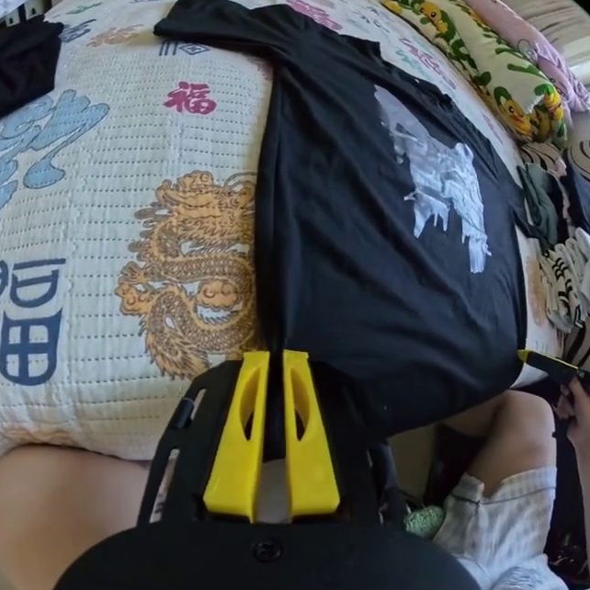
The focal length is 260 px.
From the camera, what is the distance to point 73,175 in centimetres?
15.4

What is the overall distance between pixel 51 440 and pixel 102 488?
0.054 meters

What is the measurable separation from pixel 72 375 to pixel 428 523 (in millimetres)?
457

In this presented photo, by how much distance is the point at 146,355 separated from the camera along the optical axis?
0.150m

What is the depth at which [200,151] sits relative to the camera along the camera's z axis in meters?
0.205

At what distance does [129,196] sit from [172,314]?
4.02 inches

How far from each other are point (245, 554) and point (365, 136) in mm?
367

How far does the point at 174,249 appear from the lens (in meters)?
0.176

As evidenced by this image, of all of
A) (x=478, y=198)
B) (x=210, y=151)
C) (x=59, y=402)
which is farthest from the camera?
(x=478, y=198)

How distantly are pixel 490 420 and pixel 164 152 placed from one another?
0.704 metres

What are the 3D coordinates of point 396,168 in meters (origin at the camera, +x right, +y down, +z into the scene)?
(0.126, -0.161, 0.298)

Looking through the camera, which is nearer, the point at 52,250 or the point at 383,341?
the point at 52,250

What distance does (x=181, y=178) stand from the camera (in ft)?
0.627

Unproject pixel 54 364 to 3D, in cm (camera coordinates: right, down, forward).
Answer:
(-15.6, 3.7, 11.8)

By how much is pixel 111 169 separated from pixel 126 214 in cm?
4.9

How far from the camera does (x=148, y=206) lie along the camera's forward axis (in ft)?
0.572

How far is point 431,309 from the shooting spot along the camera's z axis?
275 millimetres

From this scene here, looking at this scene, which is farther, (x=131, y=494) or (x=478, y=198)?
(x=478, y=198)

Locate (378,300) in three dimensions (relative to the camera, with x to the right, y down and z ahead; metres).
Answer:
(0.080, 0.004, 0.244)

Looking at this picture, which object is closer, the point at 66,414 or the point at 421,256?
the point at 66,414

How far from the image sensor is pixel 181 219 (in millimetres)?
184

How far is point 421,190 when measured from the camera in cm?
31.0

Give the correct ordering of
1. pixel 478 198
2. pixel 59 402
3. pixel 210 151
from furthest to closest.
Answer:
pixel 478 198
pixel 210 151
pixel 59 402
